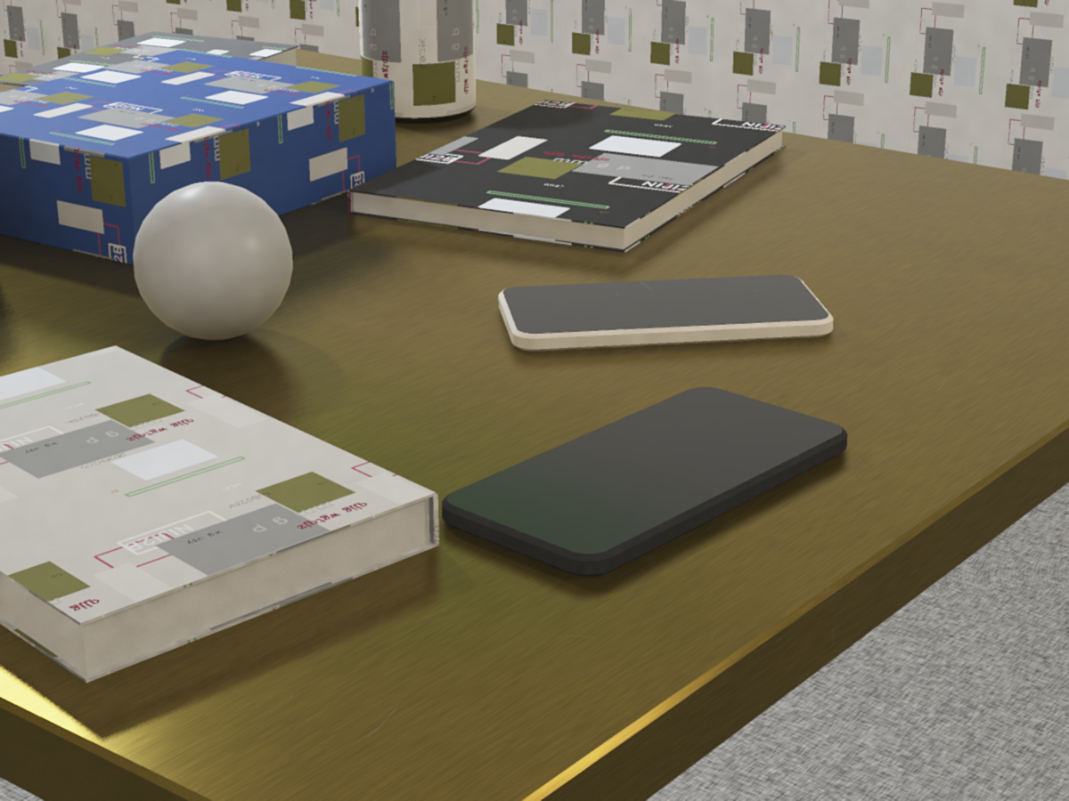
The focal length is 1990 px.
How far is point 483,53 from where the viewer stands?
4488mm

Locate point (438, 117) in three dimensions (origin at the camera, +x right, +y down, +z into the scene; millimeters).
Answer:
(-61, -181, 1270)

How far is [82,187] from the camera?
3.274ft

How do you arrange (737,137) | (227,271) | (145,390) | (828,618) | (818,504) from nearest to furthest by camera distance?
(828,618) → (818,504) → (145,390) → (227,271) → (737,137)

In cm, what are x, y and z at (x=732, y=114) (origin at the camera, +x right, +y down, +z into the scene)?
(41.7, -60.3, 419.5)

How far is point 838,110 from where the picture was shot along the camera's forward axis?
13.323ft

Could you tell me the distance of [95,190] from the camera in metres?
0.993

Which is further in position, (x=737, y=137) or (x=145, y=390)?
(x=737, y=137)

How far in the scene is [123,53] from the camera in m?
1.351

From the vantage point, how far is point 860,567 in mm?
678

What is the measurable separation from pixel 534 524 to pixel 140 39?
815mm

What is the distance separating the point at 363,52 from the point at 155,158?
1.031ft

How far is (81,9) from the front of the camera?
16.784 ft

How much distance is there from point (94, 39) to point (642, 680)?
4.775 metres

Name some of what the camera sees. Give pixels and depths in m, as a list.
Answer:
- book (571, 174): 1.103 m

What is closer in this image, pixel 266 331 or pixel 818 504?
pixel 818 504

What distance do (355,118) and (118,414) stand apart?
0.399m

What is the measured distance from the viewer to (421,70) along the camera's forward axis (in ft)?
4.120
